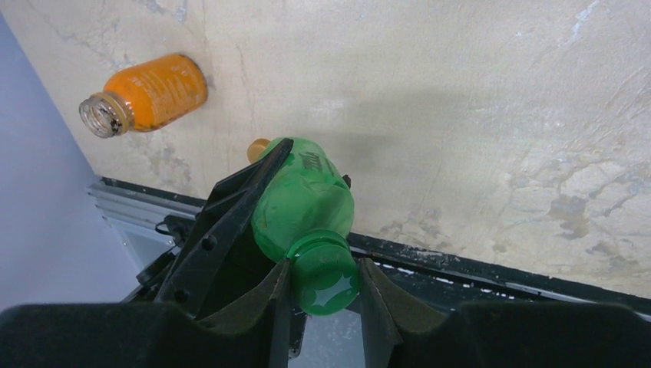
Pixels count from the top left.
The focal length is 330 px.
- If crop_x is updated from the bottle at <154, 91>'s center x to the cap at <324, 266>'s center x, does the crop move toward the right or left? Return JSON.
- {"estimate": "right"}
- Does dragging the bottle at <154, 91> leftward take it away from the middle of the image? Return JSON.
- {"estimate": "yes"}
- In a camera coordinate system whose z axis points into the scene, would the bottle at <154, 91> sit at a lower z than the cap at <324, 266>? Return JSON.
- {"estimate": "no"}
